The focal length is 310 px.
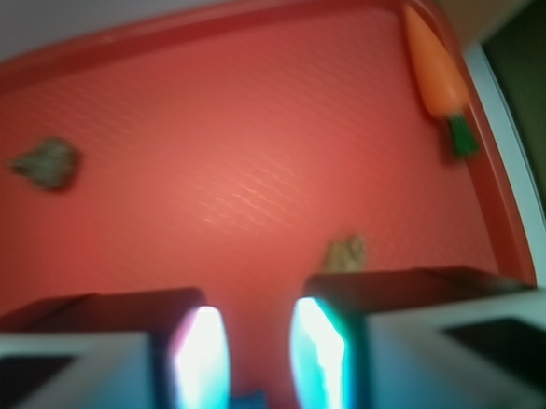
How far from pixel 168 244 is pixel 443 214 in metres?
0.20

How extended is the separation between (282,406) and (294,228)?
0.392ft

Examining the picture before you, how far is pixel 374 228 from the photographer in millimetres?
219

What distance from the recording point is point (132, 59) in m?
0.22

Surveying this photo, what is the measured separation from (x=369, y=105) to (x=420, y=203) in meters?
0.08

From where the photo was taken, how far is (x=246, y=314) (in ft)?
0.67

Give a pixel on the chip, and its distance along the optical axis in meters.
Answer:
[347,252], 0.214 meters

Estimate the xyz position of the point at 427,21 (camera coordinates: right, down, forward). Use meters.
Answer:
(0.117, -0.137, 0.223)

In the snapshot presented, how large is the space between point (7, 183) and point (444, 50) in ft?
1.07

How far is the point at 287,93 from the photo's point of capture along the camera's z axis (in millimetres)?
225

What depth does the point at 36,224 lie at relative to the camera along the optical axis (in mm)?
199

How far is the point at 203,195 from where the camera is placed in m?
0.21

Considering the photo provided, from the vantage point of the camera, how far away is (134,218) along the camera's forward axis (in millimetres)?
206

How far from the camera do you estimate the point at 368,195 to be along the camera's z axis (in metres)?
0.22

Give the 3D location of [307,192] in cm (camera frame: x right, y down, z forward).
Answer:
(2.4, -0.9, 21.8)
